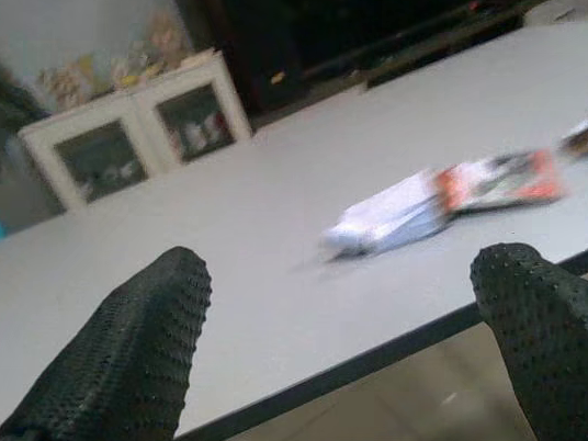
Operator: Is the distance from the camera to the spot at pixel 247,372 smaller than the distance from the camera to the spot at pixel 530,171? Answer yes or no.
Robot: yes
Operator: I need to know which is nearer the camera, the spot at pixel 506,317 or the spot at pixel 494,226.
Robot: Looking at the spot at pixel 506,317 and the spot at pixel 494,226, what sits nearer the lens is the spot at pixel 506,317.
Operator: How much extra distance from the camera does the spot at pixel 482,211 have compared with the spot at pixel 224,396 (inches)?
Robot: The depth gap between the spot at pixel 224,396 and the farther spot at pixel 482,211 is 2.9 inches.
Operator: Camera distance of the white wrapper at 386,215 (inches)?
Robot: From where the picture was taken, the white wrapper at 386,215 is about 12.9 inches away.
